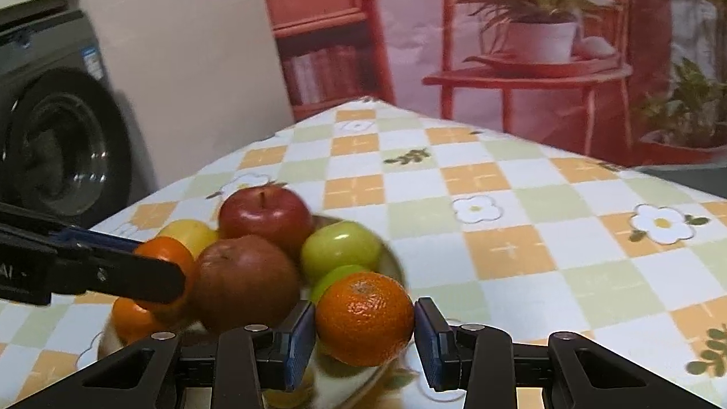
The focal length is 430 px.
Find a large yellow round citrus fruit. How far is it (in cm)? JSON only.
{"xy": [363, 315], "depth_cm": 13.5}
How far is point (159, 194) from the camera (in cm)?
45.9
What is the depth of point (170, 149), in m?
1.26
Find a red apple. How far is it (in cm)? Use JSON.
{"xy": [271, 213], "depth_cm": 26.5}
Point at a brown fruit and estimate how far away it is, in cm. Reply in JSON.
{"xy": [246, 282], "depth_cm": 21.1}
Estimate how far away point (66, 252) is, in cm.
12.5
